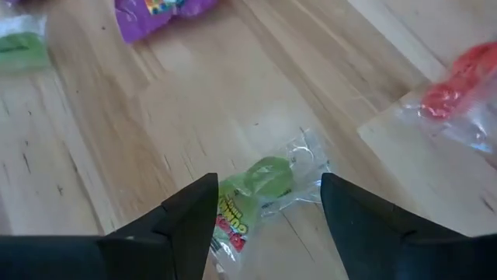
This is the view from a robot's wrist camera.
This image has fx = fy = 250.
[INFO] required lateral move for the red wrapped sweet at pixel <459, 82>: right
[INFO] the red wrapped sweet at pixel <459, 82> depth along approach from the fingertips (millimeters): 23
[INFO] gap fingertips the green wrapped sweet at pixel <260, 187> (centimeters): 1.2
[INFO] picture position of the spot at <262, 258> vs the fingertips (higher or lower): lower
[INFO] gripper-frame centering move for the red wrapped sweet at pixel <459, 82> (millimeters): right: 88, up: 42
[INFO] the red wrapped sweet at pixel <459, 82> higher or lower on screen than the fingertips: higher
